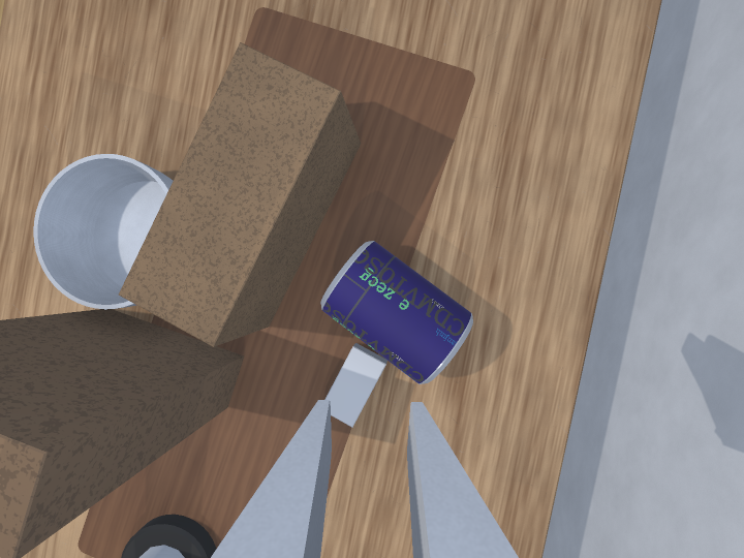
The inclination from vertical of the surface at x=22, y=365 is 0 degrees.
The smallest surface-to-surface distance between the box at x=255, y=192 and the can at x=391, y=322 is 4.1 centimeters.
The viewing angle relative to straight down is 5 degrees.
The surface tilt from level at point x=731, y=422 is 90 degrees.
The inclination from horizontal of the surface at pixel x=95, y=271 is 75 degrees.
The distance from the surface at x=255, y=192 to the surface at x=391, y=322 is 13.7 centimeters.
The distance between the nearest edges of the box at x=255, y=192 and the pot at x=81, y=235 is 0.4 centimeters.
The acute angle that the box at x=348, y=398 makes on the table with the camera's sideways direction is 62 degrees.
